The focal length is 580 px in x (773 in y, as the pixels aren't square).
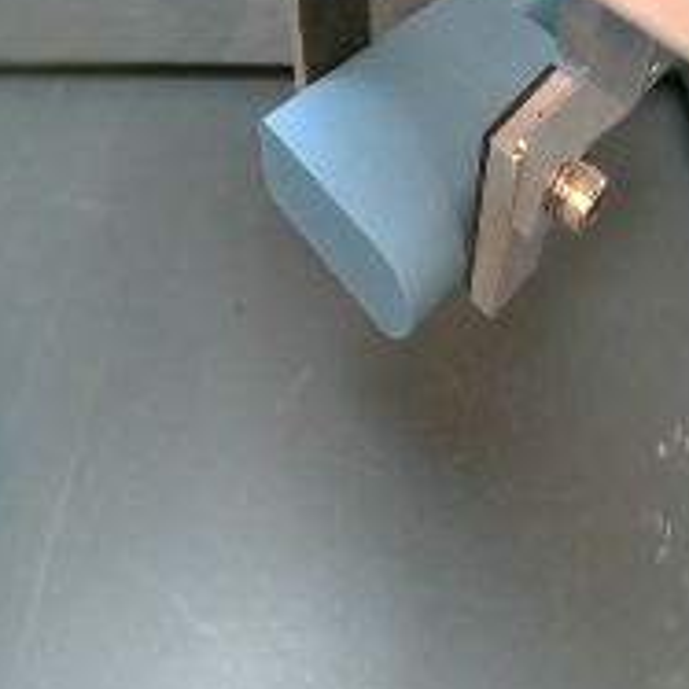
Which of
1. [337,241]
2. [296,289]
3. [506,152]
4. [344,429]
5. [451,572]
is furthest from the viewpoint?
[296,289]

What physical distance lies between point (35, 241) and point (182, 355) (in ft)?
0.27

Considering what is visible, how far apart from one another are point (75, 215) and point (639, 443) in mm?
235

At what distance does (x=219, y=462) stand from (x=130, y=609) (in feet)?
0.14

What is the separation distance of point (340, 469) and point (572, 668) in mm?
83

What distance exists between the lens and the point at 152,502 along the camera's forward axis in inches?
7.60

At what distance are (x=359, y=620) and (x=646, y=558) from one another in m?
0.09

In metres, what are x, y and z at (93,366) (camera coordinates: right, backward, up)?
(-0.092, -0.218, -0.006)

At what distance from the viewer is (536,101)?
10.7 cm

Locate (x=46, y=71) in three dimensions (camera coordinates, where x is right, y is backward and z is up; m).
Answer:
(-0.152, -0.296, 0.105)

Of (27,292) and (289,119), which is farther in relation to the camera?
(27,292)

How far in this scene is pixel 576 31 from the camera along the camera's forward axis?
0.336ft

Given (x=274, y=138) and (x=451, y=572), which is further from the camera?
(x=451, y=572)

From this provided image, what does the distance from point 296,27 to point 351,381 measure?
0.323ft

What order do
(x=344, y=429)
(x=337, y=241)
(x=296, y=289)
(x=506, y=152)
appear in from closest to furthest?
1. (x=506, y=152)
2. (x=337, y=241)
3. (x=344, y=429)
4. (x=296, y=289)

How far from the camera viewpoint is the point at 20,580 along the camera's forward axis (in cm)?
18.5

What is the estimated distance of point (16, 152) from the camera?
0.892 feet

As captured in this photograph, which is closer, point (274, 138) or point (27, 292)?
point (274, 138)

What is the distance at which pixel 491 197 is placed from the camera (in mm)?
114

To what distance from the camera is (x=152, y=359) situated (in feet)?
0.71

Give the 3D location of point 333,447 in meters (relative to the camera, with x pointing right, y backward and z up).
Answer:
(-0.003, -0.198, -0.026)

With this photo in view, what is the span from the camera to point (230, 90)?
0.938 feet

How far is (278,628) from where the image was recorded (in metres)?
0.17
